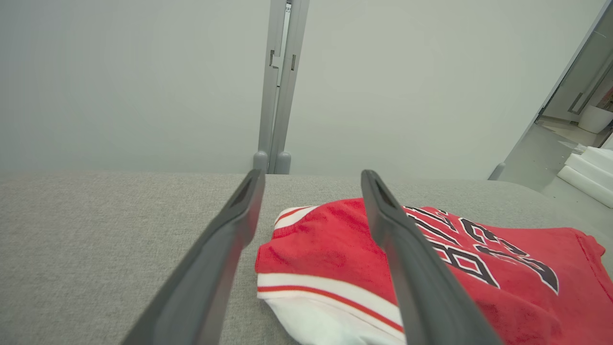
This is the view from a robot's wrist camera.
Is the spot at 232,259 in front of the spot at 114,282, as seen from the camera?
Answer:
Yep
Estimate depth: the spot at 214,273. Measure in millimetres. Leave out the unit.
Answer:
63
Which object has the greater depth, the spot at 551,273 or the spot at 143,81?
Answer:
spot at 143,81
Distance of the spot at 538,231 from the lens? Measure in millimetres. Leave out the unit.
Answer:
318
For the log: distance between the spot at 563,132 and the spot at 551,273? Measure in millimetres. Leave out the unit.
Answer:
4478
